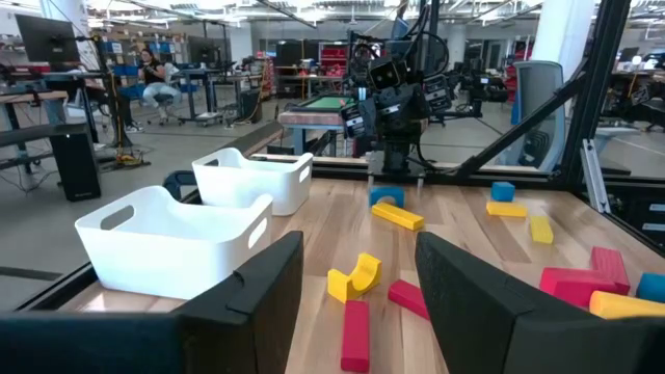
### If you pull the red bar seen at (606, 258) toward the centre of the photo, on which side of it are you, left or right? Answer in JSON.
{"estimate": "left"}

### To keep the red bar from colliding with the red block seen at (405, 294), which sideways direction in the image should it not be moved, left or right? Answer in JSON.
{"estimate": "left"}

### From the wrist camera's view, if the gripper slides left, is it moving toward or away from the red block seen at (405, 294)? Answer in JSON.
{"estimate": "away from"}

